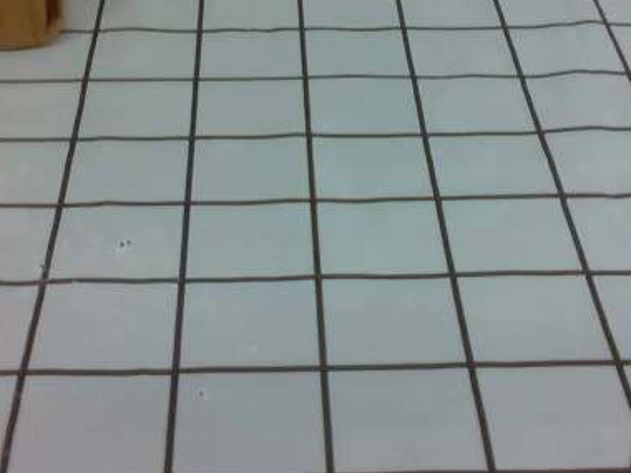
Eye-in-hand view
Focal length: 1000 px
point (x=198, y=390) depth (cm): 32.7
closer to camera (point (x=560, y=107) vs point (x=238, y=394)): point (x=238, y=394)
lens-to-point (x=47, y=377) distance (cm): 32.9
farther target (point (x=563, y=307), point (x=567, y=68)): point (x=567, y=68)
